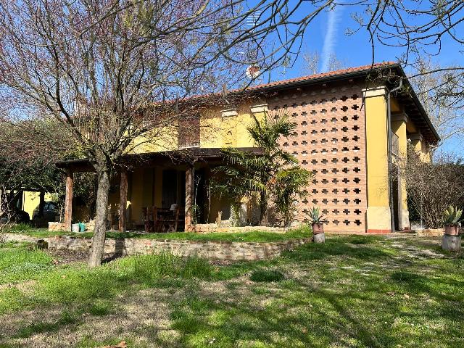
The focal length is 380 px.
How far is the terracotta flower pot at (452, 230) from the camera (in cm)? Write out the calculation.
Endpoints: (444, 229), (459, 229)
Real span ≈ 33.7 cm
Span in the image = 459 - 444 = 15 px
Depth = focal length × real span / span in the image = 380 × 33.7 / 15 = 853.7 cm
